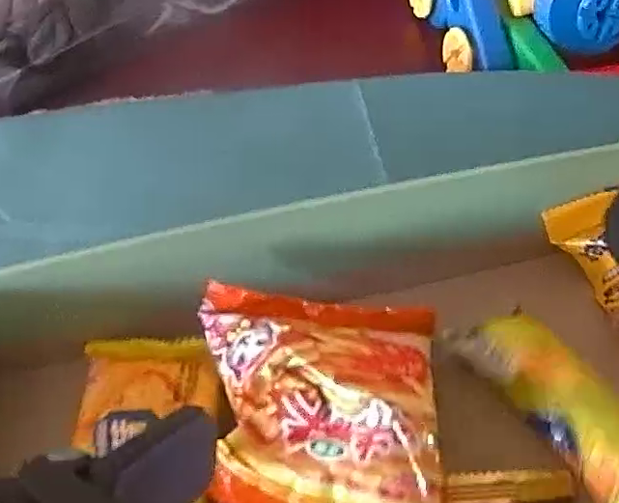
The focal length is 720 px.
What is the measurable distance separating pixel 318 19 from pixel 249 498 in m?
0.381

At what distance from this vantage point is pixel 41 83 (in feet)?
1.512

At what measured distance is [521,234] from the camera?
0.280 m

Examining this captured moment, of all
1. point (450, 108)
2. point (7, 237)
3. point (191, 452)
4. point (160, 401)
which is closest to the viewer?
point (191, 452)

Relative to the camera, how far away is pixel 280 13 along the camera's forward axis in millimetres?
509

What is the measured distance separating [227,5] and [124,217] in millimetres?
238

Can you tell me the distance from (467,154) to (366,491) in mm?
189

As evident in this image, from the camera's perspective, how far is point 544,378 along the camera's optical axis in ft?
0.753

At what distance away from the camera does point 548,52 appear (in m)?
0.404

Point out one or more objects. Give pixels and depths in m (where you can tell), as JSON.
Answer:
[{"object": "yellow wrapped bar", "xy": [581, 422], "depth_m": 0.215}, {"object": "orange noodle packet", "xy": [330, 432], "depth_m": 0.203}, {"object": "yellow candy bag", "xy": [597, 249]}]

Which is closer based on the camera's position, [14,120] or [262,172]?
[262,172]

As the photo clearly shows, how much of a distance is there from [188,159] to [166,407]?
0.467ft

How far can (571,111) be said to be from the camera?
13.72 inches

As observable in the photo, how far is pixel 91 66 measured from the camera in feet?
1.558

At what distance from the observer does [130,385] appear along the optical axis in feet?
0.800

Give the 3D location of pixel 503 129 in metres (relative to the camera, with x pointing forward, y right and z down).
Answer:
(0.343, 0.095, -0.061)

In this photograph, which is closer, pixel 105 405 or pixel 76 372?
pixel 105 405

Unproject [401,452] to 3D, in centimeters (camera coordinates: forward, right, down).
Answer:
(19.9, 2.5, 5.7)
